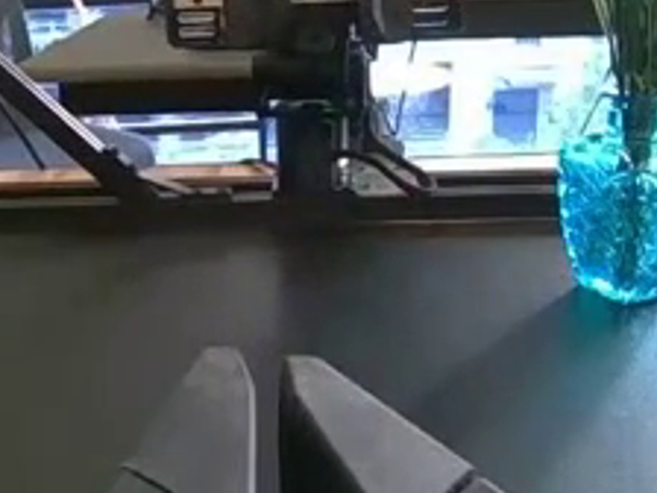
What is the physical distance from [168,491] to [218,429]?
0.012 meters

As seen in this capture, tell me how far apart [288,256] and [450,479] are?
62.7 centimetres

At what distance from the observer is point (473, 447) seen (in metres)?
0.464

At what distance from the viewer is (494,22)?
113.9cm

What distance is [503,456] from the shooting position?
45.7 centimetres

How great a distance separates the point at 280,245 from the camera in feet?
2.394

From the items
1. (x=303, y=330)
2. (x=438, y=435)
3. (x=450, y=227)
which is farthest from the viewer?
(x=450, y=227)

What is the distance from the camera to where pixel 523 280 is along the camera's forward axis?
2.166 ft

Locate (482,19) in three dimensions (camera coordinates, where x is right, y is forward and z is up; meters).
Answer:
(0.175, 1.136, 0.265)

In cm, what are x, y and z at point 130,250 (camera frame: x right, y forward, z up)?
(-15.3, 71.7, -0.3)

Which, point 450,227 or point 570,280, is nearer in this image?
point 570,280

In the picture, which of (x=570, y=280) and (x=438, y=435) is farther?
(x=570, y=280)

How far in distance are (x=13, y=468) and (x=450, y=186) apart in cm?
46.9

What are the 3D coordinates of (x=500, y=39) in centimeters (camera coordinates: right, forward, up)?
(19.7, 115.3, 24.4)

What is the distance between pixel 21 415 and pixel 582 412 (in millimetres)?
286

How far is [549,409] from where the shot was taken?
49.9cm

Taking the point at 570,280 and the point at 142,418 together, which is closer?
the point at 142,418

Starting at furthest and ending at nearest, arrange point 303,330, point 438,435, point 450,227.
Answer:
point 450,227
point 303,330
point 438,435

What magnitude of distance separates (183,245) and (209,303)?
0.118 m

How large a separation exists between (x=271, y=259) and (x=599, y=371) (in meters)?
0.251

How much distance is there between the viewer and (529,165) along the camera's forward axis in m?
0.854

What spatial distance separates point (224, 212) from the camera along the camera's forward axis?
0.780 m

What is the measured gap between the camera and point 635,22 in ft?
1.883
